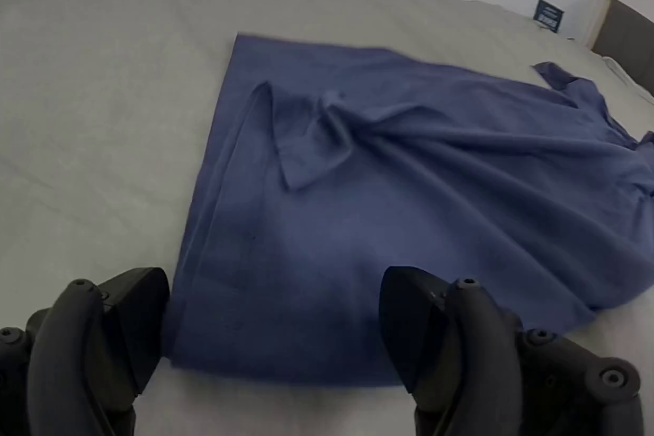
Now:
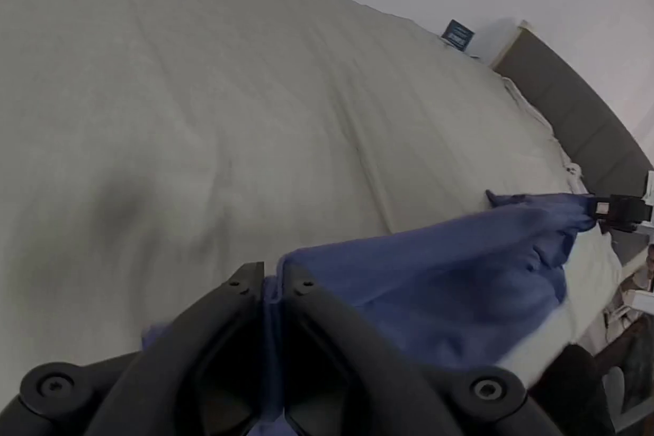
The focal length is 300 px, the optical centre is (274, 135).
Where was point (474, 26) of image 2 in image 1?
[563, 4]
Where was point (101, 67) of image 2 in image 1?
[125, 71]
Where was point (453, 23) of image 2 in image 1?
[541, 3]
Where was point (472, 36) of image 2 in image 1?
[562, 15]
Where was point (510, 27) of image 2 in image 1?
out of view
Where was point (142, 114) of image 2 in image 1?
[172, 128]
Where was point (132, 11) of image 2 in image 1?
[174, 11]
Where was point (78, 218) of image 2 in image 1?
[48, 297]
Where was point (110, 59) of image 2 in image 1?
[139, 61]
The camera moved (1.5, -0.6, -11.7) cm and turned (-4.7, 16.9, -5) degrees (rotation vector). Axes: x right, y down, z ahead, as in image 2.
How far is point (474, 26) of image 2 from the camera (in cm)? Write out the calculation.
In image 1: (563, 4)
Lens distortion: too large to triangulate
Depth by eye ≈ 119.4 cm
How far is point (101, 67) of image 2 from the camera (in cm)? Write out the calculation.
In image 1: (125, 71)
Lens distortion: too large to triangulate
Depth by eye ≈ 28.9 cm
